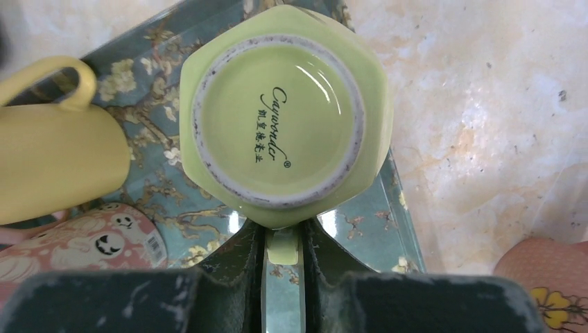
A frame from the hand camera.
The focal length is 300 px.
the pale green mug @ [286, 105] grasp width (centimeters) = 6.5
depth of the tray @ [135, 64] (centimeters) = 22.9
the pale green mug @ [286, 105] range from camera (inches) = 3.3
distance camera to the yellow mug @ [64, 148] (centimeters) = 20.3
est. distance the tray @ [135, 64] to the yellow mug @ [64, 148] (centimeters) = 8.0
